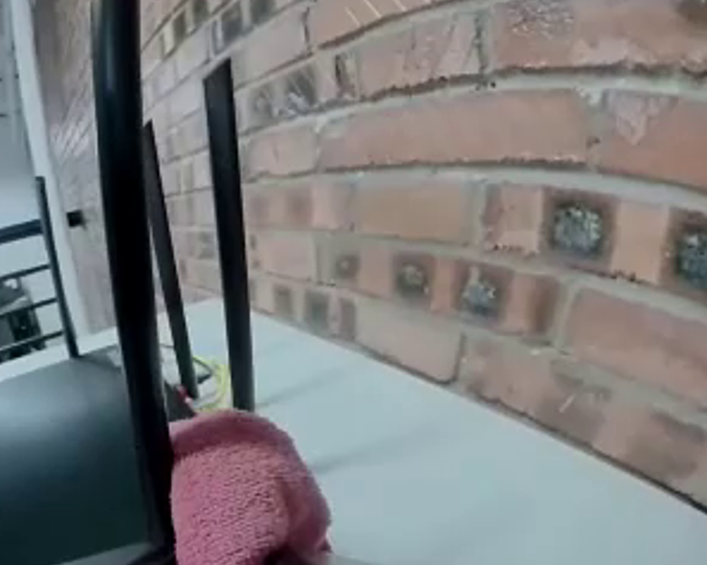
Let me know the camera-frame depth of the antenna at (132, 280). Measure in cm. Its depth is about 6.9 cm.
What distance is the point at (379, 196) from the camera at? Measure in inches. It's 13.8 in away.
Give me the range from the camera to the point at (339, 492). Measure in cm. Roughly 20.3 cm.
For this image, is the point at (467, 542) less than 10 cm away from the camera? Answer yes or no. No
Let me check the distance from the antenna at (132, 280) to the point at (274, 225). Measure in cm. Just about 40.4 cm.
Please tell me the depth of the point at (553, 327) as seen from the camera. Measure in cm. I'd say 26.6 cm.
